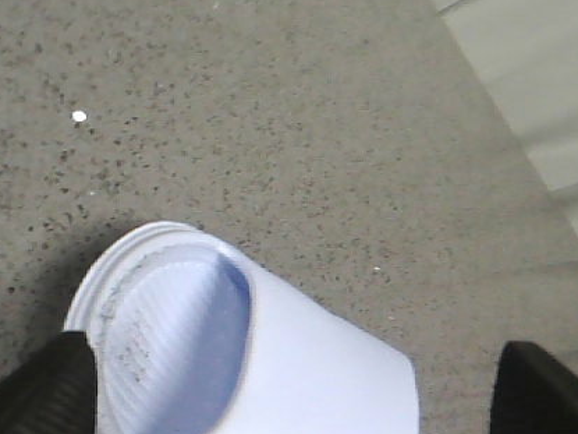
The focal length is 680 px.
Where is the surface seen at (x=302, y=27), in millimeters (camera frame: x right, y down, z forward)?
(8, -108, 386)

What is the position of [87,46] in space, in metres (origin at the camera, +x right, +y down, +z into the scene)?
(-0.073, -0.062, 0.250)

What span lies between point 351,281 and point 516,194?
33.1 cm

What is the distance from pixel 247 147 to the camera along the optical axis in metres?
0.313

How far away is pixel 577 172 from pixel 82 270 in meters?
0.618

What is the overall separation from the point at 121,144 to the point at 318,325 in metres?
0.097

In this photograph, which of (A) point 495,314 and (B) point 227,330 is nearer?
(B) point 227,330

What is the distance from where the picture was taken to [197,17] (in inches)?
12.14

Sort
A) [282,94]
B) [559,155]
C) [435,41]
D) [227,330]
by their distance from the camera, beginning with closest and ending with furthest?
[227,330], [282,94], [435,41], [559,155]

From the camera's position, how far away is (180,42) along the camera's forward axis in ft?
0.966

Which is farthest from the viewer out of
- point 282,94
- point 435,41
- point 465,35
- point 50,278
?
point 465,35

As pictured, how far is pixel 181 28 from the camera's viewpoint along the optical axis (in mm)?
298

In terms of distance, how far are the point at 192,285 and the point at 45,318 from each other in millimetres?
48

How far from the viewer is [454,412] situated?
409 mm

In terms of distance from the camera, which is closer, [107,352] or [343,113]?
[107,352]

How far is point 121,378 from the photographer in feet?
0.650

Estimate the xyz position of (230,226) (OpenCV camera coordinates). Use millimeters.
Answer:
(-24, 4, 288)

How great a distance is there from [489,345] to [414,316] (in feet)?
0.352

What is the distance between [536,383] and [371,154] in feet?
1.050

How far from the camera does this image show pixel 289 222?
1.064 feet

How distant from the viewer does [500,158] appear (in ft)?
2.048

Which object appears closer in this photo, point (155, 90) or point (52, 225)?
point (52, 225)

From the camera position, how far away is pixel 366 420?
23.5cm
